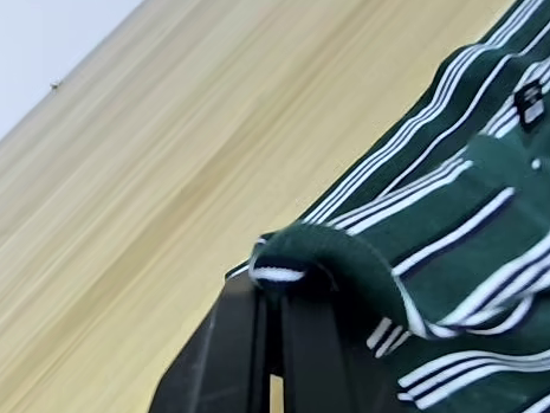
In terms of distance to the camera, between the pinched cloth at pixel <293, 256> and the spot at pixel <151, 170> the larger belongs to the spot at pixel <151, 170>.
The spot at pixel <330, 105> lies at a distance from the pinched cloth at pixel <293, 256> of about 217 mm.
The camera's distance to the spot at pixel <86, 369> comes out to 218 mm.
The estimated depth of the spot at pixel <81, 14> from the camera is 590 mm.
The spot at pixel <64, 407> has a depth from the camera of 208 mm.
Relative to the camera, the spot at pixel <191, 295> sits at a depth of 219 mm.
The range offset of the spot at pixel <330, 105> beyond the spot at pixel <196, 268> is 39 mm.
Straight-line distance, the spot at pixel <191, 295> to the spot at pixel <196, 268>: 20 mm.
